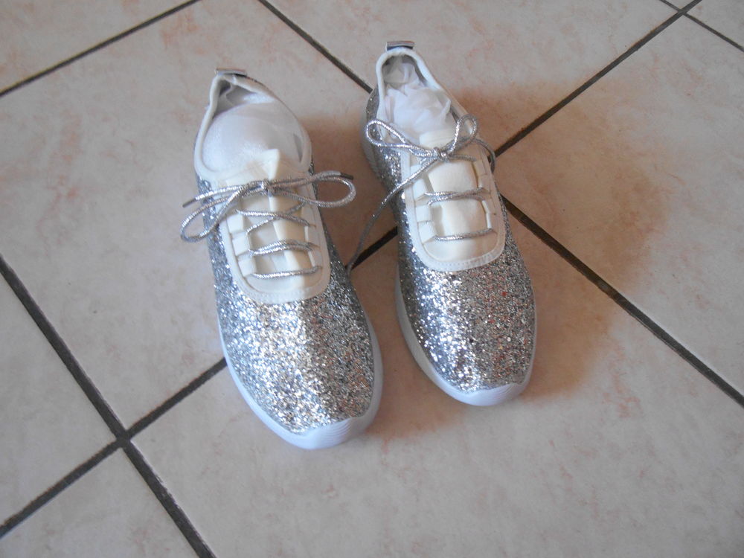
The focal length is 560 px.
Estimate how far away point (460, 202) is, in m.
0.35
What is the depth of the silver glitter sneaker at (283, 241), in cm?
38.1
